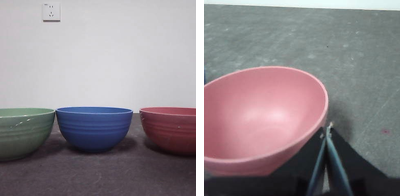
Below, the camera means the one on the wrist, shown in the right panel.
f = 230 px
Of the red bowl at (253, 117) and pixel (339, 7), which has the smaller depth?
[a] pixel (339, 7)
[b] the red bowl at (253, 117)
b

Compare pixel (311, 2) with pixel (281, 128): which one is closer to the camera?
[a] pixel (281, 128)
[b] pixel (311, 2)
a

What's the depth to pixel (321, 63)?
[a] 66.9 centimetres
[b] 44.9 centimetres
b

